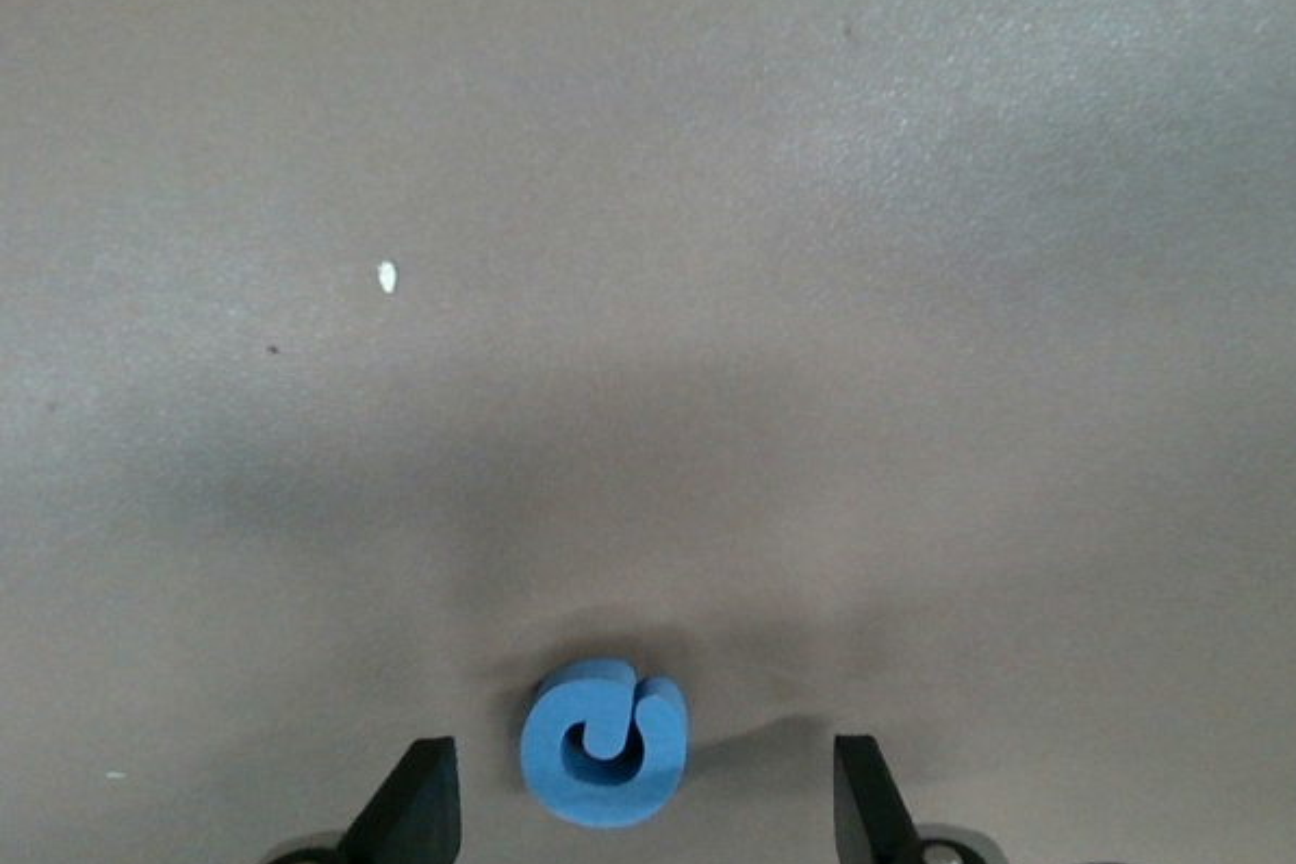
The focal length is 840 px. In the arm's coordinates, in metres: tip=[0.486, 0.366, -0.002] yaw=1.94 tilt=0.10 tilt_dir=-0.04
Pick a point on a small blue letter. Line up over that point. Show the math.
Small blue letter: at (602, 745)
Where the gripper would land: (644, 767)
Gap right in the image ≈ -0.007 m
Gap up in the image ≈ 0.007 m
Image right, in the arm's axes = (cos(yaw), sin(yaw)) = (cos(1.94), sin(1.94)) = (-0.361, 0.933)
Image up, in the arm's axes = (-sin(yaw), cos(yaw)) = (-0.933, -0.361)
Move = gap right × image right + gap up × image up = -0.007 × (-0.361, 0.933) + 0.007 × (-0.933, -0.361) = (-0.004, -0.009) m
Goal = tip + move = (0.486, 0.366) + (-0.004, -0.009) = (0.482, 0.357) m
Length of the move = √((-0.004)² + (-0.009)²) = 0.010 m
Already lined up (within 0.02 m)? 0.010 < 0.02, so yes
